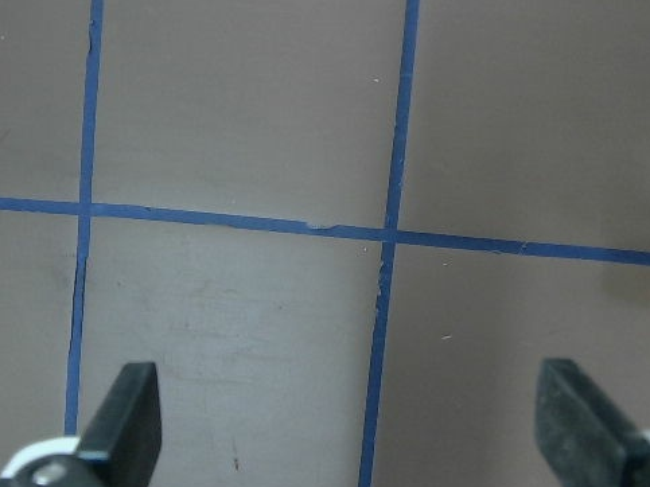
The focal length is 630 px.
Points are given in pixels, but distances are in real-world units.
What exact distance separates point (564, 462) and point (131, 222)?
0.406m

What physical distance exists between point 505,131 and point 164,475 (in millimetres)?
374

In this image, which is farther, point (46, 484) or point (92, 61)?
point (92, 61)

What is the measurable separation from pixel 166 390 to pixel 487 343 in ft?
0.822

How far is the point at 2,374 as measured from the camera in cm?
49.8

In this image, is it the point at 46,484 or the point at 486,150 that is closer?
the point at 46,484

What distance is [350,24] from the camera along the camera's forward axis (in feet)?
1.503

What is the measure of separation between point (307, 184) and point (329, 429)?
19.0cm

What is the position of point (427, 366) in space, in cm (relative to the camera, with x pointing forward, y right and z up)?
(48.4, 7.7, -9.3)

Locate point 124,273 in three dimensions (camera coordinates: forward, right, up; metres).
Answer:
(0.485, -0.156, -0.024)

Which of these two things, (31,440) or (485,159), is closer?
(485,159)

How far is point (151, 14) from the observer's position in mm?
463

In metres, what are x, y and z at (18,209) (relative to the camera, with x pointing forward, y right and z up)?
(0.483, -0.240, 0.027)

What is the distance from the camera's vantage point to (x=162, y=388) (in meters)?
0.494

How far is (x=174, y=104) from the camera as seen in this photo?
469mm

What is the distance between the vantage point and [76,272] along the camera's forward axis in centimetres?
48.7

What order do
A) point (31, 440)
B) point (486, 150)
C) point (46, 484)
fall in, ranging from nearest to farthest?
point (46, 484)
point (486, 150)
point (31, 440)

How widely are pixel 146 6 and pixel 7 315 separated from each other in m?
0.265

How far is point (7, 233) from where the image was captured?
1.592 feet

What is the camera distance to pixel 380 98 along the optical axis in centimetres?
46.3

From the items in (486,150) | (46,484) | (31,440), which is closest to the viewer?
(46,484)

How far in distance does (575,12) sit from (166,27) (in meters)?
0.298

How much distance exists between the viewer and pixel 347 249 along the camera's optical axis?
0.477 meters
